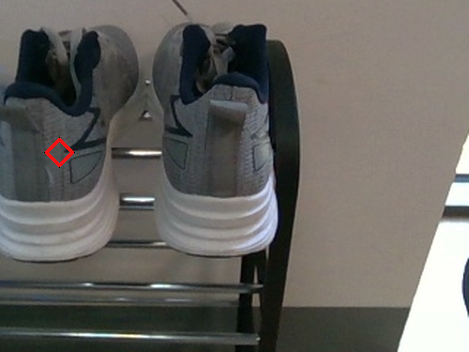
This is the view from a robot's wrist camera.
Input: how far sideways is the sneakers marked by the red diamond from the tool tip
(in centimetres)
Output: Left by 7.4 centimeters
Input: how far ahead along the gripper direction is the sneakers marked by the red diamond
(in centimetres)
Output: 20.3 centimeters
